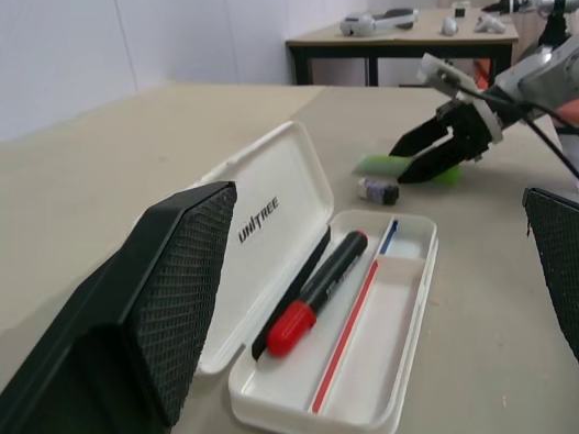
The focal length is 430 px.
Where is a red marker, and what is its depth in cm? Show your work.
Location: (303, 310)
Endpoints: (305, 284), (327, 301)
Size in the image = sqrt((327 - 305)^2 + (301 - 284)^2) = 28 px
Physical size ≈ 1.8 cm
Depth = focal length * physical size / size in the image = 430 * 1.8 / 28 = 27.6 cm
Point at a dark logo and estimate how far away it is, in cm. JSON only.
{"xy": [255, 222], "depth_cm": 28.0}
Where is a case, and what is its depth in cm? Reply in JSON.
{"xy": [341, 384], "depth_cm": 21.9}
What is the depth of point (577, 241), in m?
0.081
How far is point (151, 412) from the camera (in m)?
0.065
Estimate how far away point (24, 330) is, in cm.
27.5
